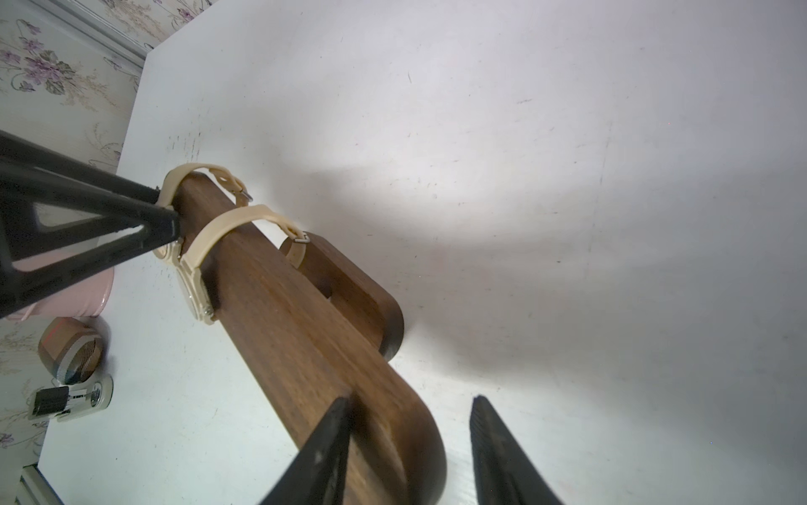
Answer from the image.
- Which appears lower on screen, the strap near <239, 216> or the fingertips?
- the fingertips
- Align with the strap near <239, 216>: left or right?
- left
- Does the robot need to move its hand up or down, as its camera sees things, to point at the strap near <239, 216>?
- up
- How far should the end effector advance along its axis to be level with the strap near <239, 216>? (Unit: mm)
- 75 millimetres
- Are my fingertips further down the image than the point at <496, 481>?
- no
